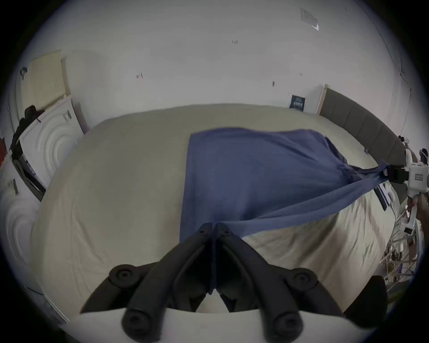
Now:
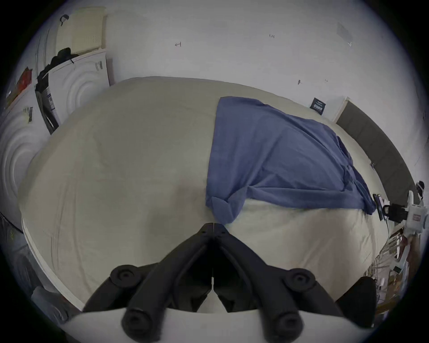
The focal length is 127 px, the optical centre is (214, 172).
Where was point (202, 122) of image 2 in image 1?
[176, 185]
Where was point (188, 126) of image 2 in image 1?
[162, 196]
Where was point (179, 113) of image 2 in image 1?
[150, 175]
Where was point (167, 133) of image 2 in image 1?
[143, 211]
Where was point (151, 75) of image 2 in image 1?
[121, 113]
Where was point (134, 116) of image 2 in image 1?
[108, 187]
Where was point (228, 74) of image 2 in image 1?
[198, 95]
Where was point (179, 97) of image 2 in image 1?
[148, 146]
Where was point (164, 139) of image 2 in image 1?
[142, 220]
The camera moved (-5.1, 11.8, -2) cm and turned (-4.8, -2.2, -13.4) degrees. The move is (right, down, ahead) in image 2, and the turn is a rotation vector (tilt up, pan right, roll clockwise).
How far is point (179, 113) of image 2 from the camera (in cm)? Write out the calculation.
Same point in image 1: (150, 175)
Lens distortion: too large to triangulate
Depth ≈ 34.2 cm
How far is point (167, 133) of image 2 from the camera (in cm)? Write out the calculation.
Same point in image 1: (143, 211)
Lens distortion: too large to triangulate
Depth ≈ 27.4 cm
